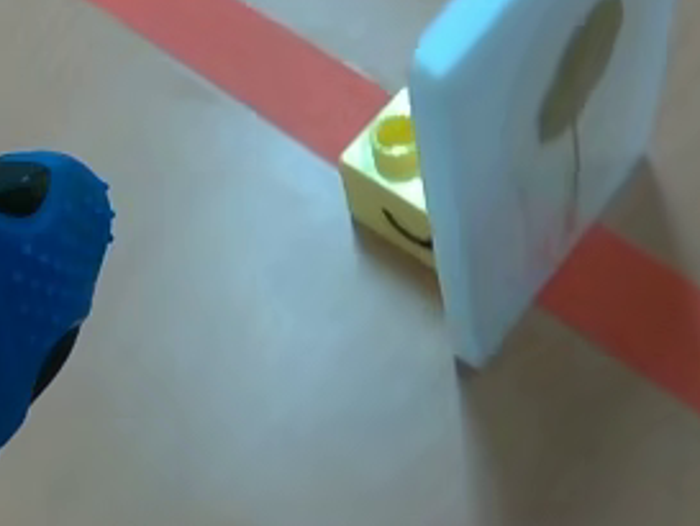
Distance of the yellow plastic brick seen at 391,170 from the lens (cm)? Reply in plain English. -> Approximately 16.3 centimetres.
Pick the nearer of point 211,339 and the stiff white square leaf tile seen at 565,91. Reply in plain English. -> I'd say the stiff white square leaf tile seen at 565,91.
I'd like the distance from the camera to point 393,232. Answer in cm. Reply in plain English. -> It's roughly 17.4 centimetres from the lens.
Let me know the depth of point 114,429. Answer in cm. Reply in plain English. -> 16.9 centimetres or so.
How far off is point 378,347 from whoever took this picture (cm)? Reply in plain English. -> About 17.0 centimetres.
